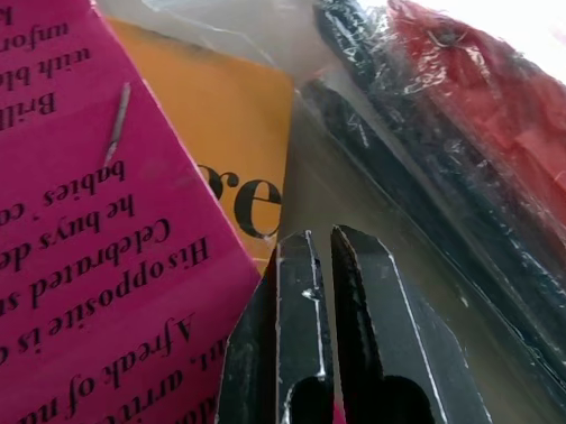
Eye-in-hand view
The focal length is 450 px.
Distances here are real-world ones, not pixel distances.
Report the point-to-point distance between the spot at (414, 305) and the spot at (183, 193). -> 0.053 meters
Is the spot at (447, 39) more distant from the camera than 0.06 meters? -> yes
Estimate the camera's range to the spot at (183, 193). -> 0.097 meters
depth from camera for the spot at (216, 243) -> 0.093 meters
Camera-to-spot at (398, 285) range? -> 0.076 meters
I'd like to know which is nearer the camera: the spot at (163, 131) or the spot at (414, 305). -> the spot at (414, 305)
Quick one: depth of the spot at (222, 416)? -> 0.057 meters
